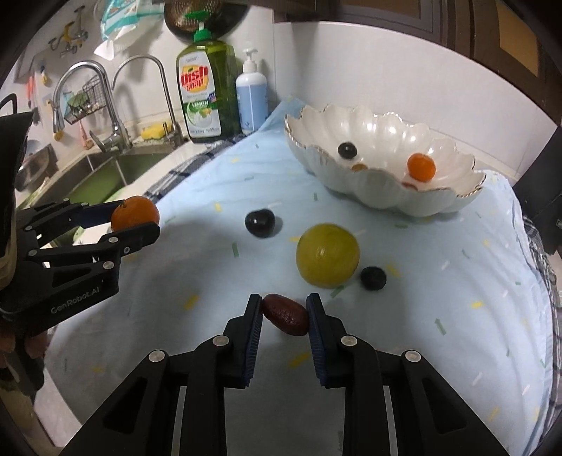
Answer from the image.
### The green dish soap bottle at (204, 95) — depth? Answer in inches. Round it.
12 inches

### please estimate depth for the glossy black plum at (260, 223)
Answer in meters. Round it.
0.19 meters

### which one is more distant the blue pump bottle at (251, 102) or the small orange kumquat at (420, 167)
the blue pump bottle

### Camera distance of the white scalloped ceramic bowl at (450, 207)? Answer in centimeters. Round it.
17 centimeters

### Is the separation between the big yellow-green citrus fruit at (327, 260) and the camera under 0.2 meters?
yep

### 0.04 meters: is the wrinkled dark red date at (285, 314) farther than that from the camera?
yep

